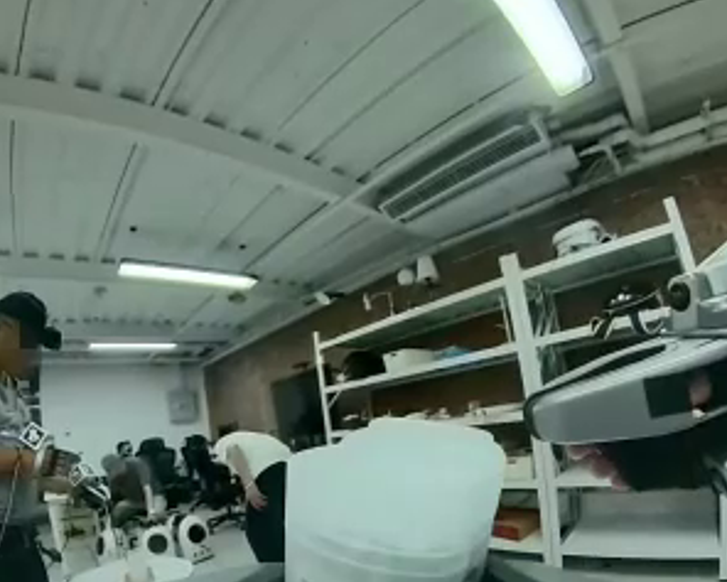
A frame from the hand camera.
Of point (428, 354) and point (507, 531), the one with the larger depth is point (428, 354).
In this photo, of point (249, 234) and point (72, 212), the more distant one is point (249, 234).
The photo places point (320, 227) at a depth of 3.7 meters.
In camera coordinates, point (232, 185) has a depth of 2.9 meters.
